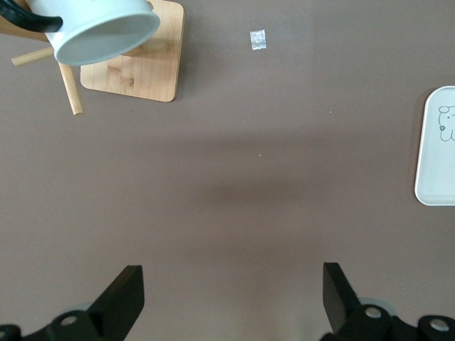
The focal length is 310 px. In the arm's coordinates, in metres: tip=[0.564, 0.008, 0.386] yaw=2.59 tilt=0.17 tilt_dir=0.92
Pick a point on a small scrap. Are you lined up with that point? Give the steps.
Small scrap: pixel (259, 39)
Spot straight below the gripper: (252, 133)
Gap right in the image: about 0.014 m
Gap up in the image: about 0.158 m
Image right, in the arm's axes = (cos(yaw), sin(yaw)) = (cos(2.59), sin(2.59)) = (-0.852, 0.524)
Image up, in the arm's axes = (-sin(yaw), cos(yaw)) = (-0.524, -0.852)
Move = gap right * image right + gap up * image up = 0.014 * (-0.852, 0.524) + 0.158 * (-0.524, -0.852) = (-0.095, -0.127) m
Target = tip + move = (0.564, 0.008) + (-0.095, -0.127) = (0.469, -0.119) m
Distance to move = sqrt((-0.095)^2 + (-0.127)^2) = 0.159 m
Lined up (within 0.02 m)? 0.159 >= 0.02, so no
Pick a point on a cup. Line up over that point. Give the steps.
Cup: pixel (94, 10)
Spot straight below the gripper: (252, 133)
Gap right in the image: about -0.113 m
Gap up in the image: about 0.153 m
Image right, in the arm's axes = (cos(yaw), sin(yaw)) = (cos(2.59), sin(2.59)) = (-0.852, 0.524)
Image up, in the arm's axes = (-sin(yaw), cos(yaw)) = (-0.524, -0.852)
Move = gap right * image right + gap up * image up = -0.113 * (-0.852, 0.524) + 0.153 * (-0.524, -0.852) = (0.016, -0.190) m
Target = tip + move = (0.564, 0.008) + (0.016, -0.190) = (0.580, -0.182) m
Distance to move = sqrt(0.016^2 + (-0.190)^2) = 0.191 m
Already lined up (within 0.02 m)? 0.191 >= 0.02, so no
